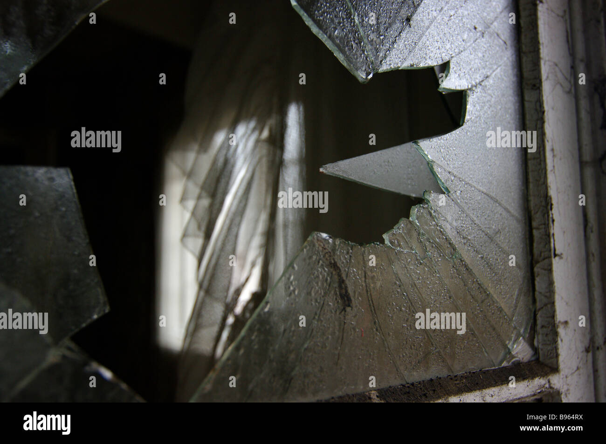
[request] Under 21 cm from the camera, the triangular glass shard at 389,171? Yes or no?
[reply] no
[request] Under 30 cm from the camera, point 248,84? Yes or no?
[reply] no
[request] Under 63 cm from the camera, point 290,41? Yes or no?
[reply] yes
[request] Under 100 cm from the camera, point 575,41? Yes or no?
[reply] yes
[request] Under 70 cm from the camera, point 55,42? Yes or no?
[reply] yes
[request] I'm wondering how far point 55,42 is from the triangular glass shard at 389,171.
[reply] approximately 295 mm
